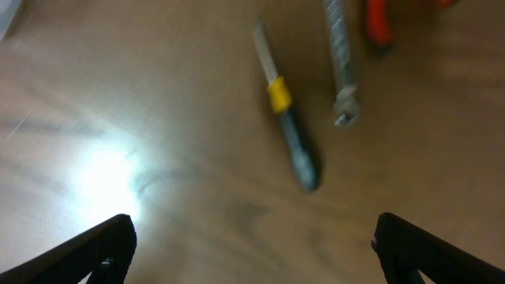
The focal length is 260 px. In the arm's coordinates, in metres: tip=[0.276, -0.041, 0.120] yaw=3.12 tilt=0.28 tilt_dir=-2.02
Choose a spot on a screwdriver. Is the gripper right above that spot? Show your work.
Screwdriver: at (281, 101)
Spot straight below the gripper: (232, 154)
Gap right in the picture ~ 0.039 m
Gap up in the picture ~ 0.048 m
Picture right, in the arm's axes = (cos(yaw), sin(yaw)) = (cos(3.12), sin(3.12)) = (-1.000, 0.022)
Picture up, in the arm's axes = (-sin(yaw), cos(yaw)) = (-0.022, -1.000)
Move = gap right * picture right + gap up * picture up = 0.039 * (-1.000, 0.022) + 0.048 * (-0.022, -1.000) = (-0.040, -0.047) m
New position = tip + move = (0.276, -0.041) + (-0.040, -0.047) = (0.236, -0.088) m
Distance to move = sqrt((-0.040)**2 + (-0.047)**2) = 0.062 m
Lined up (within 0.02 m)? 0.062 >= 0.02, so no
